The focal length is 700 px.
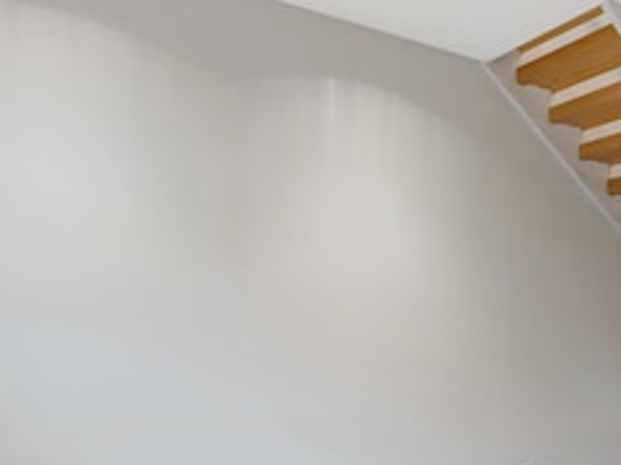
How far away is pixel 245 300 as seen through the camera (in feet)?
10.9

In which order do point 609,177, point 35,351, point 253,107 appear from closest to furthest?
1. point 35,351
2. point 253,107
3. point 609,177

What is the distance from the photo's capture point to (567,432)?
4006 millimetres

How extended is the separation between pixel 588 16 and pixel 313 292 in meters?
1.84

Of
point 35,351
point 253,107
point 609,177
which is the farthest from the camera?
point 609,177

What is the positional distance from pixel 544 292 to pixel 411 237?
974 mm

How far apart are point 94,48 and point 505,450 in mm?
2818

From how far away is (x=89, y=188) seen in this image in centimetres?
313

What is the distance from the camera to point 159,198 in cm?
323

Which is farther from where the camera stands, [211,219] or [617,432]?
[617,432]

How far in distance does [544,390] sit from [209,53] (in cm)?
255

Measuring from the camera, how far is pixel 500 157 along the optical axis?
160 inches

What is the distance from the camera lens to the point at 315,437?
334 cm

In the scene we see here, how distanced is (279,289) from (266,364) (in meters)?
0.36

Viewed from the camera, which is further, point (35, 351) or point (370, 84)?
point (370, 84)

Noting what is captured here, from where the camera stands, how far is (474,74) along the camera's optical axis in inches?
160

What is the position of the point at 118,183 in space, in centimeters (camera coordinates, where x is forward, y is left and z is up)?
(318, 75, 17)

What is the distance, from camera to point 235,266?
10.9 feet

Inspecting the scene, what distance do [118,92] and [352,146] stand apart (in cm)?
107

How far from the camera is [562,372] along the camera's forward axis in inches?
159

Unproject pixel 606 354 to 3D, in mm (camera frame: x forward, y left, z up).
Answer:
(4208, -1905, -774)

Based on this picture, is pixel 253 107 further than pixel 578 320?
No

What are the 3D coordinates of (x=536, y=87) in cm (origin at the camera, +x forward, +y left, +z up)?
(394, -128, 81)
